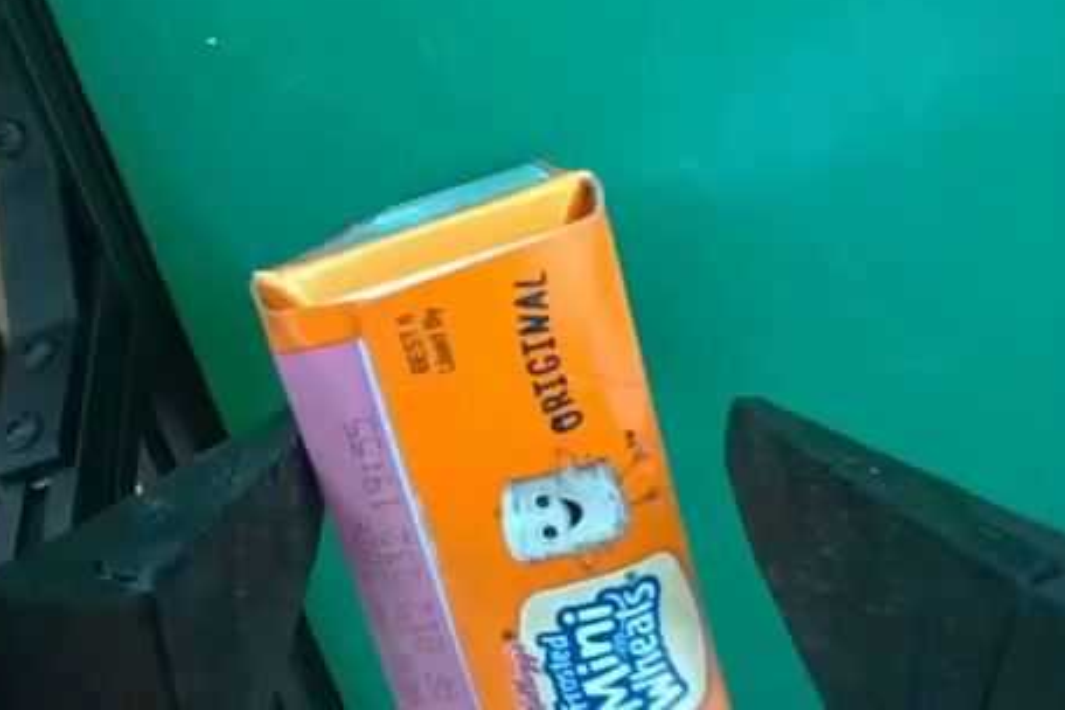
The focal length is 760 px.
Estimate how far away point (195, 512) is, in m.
0.070
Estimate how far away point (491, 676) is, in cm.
9.2
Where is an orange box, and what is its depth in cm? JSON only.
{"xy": [447, 323], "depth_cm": 8.4}
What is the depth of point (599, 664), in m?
0.091
